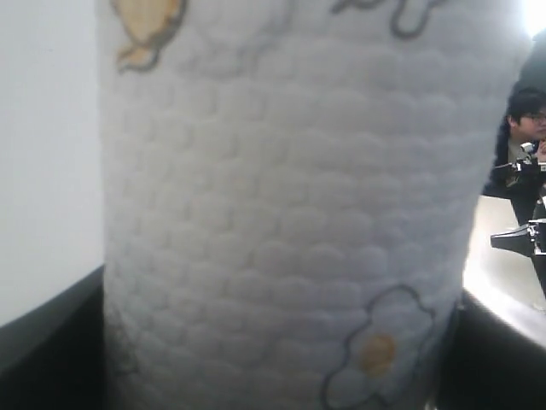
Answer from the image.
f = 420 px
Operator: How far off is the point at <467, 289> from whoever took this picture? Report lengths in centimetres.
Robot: 8.0
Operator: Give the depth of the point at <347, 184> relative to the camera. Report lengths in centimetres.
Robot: 5.8
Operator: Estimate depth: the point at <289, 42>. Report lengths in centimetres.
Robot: 5.3
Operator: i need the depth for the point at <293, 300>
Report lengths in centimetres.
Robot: 6.3
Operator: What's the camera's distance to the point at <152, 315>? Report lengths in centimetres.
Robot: 6.9
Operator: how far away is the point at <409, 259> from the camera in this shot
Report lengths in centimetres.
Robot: 6.5
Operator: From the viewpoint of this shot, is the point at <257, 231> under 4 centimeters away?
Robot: No
